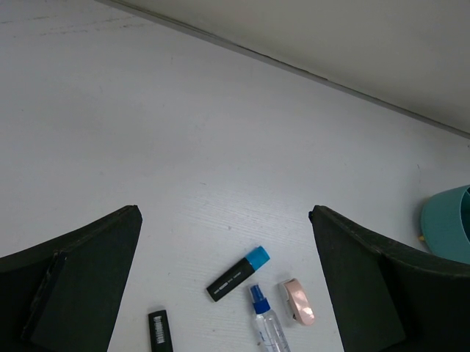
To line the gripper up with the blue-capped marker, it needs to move 3 centimetres right.
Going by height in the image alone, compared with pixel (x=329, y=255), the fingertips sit higher.
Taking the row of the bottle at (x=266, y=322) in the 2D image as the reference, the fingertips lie above it.
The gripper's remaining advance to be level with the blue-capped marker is 10 centimetres.
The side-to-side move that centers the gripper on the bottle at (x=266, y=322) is 5 centimetres right.
